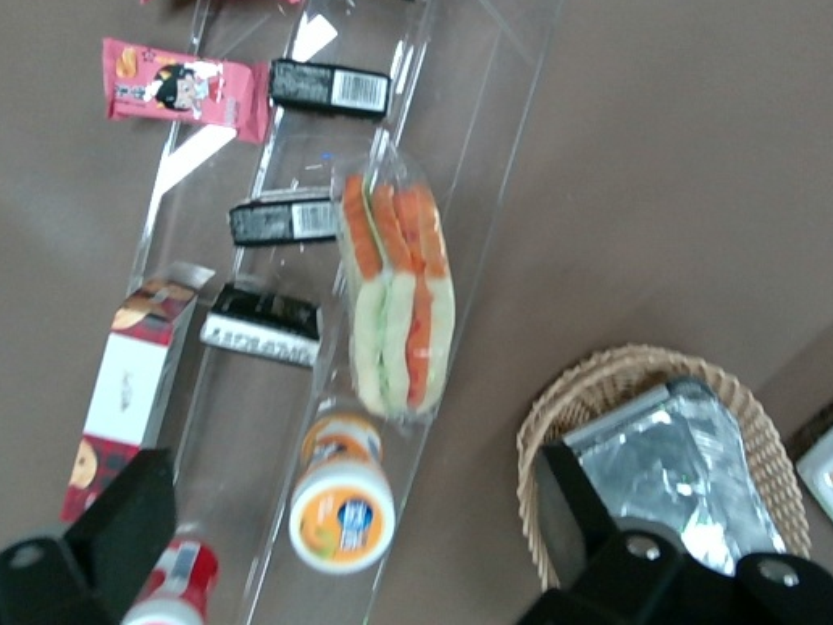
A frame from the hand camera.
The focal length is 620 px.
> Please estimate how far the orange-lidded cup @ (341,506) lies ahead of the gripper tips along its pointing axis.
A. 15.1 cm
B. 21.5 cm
A
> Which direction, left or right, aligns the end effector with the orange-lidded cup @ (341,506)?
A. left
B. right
A
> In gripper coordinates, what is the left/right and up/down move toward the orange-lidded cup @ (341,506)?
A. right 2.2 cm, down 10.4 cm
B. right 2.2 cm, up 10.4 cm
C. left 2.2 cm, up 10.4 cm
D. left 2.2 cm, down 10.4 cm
D
